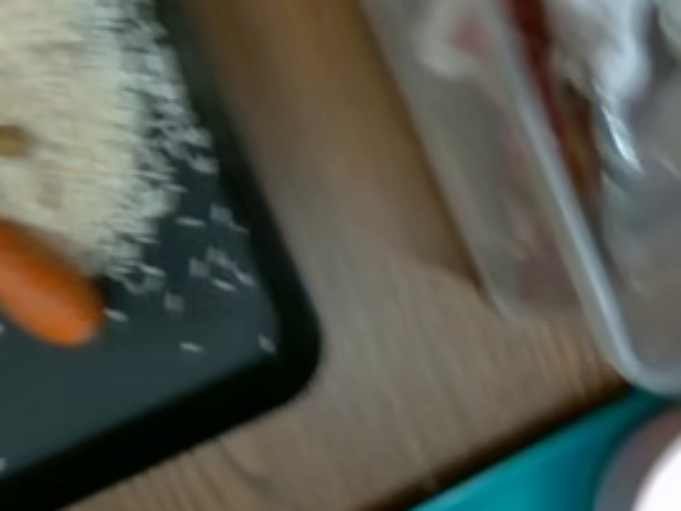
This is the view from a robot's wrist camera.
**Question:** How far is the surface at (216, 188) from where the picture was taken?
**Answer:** 0.329 meters.

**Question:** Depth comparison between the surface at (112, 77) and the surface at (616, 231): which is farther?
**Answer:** The surface at (616, 231).

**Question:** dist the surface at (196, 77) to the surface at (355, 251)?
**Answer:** 0.097 meters.

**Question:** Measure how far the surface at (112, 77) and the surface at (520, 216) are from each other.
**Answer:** 0.171 meters.

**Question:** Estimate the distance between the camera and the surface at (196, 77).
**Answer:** 0.324 meters.

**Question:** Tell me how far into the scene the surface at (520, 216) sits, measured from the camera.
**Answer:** 0.345 meters.

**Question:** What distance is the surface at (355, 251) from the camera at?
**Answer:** 0.349 meters.

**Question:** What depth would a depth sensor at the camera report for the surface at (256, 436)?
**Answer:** 0.345 meters.

